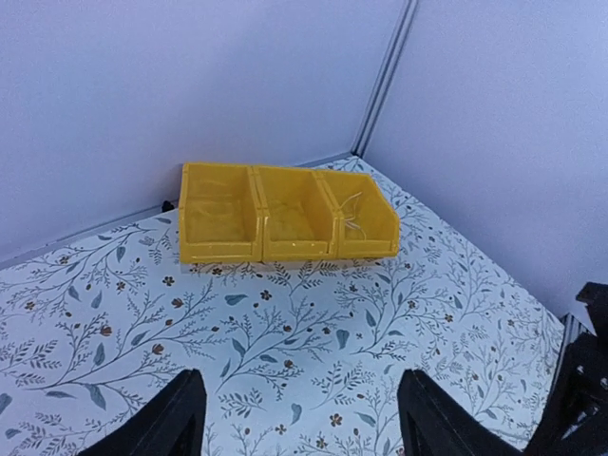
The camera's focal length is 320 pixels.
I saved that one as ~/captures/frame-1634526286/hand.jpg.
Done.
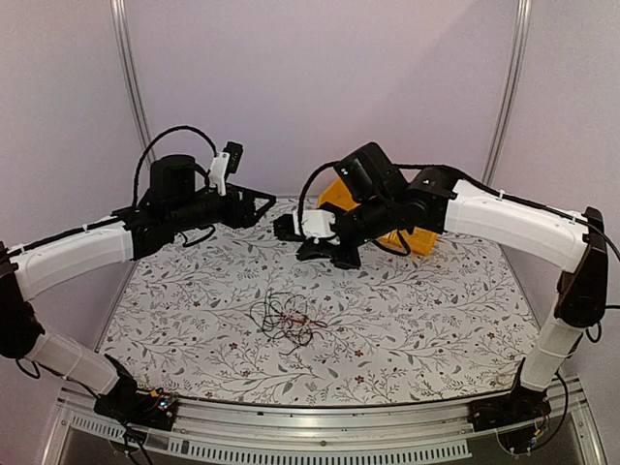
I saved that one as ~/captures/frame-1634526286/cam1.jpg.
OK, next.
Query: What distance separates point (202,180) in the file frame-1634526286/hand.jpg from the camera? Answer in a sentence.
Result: I'd say 54.4 cm.
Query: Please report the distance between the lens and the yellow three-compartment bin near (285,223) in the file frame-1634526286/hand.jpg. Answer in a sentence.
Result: That's 57.8 cm.
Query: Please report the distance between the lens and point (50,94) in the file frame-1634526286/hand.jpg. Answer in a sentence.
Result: Its depth is about 30.7 cm.
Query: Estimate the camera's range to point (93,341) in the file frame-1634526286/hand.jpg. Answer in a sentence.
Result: Point (93,341) in the file frame-1634526286/hand.jpg sits about 33.0 cm away.
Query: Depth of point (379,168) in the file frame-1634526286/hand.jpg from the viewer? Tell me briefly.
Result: About 89.2 cm.
